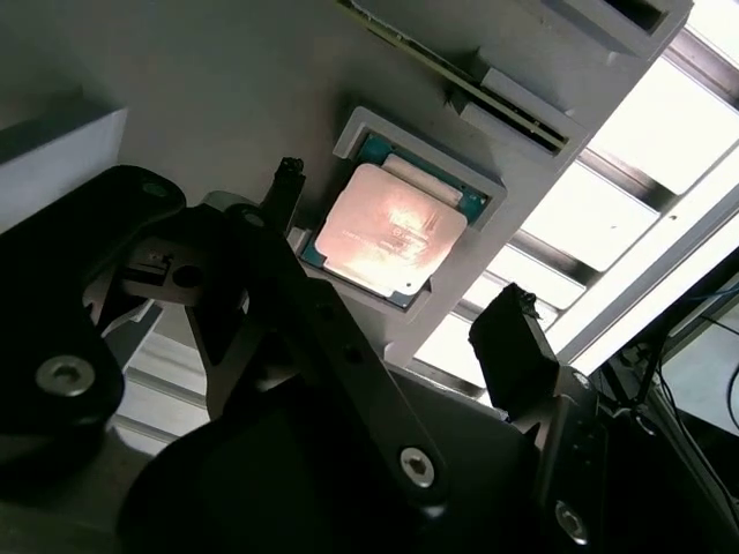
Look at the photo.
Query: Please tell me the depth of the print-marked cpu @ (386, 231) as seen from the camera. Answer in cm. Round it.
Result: around 16 cm
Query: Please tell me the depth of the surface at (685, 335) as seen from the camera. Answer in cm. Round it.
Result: around 110 cm
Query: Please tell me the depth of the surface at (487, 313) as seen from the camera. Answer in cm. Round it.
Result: around 15 cm
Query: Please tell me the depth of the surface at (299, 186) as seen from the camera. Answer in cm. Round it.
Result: around 13 cm
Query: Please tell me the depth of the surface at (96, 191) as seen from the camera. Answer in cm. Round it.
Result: around 9 cm
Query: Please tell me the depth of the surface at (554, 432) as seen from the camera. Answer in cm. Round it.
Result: around 9 cm
